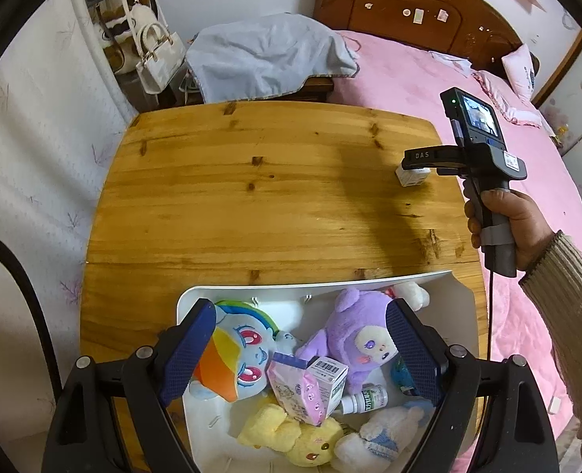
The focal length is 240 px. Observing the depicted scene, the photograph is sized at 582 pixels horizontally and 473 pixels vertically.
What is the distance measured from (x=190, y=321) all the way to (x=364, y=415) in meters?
0.27

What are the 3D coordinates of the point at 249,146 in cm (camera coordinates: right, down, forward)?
(-6.7, -14.3, 36.5)

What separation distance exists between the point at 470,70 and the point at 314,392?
5.255 ft

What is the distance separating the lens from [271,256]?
0.997 ft

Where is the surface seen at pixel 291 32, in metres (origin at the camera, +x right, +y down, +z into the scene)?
(-0.006, -0.666, 0.580)

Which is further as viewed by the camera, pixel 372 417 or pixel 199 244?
pixel 199 244

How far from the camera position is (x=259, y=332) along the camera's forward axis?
22.1 centimetres

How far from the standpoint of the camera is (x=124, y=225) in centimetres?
30.6

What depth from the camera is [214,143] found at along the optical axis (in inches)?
14.33

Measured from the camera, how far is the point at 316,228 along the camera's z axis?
32.1cm

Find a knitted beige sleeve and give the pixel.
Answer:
(573,308)

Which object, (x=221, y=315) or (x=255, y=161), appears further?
(x=255, y=161)

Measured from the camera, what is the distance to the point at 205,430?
0.597 ft

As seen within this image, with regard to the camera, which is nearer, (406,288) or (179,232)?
(406,288)

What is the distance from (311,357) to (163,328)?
0.19 metres

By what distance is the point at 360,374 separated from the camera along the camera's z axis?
0.759 ft

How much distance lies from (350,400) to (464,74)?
56.46 inches

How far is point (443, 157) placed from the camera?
0.21 meters
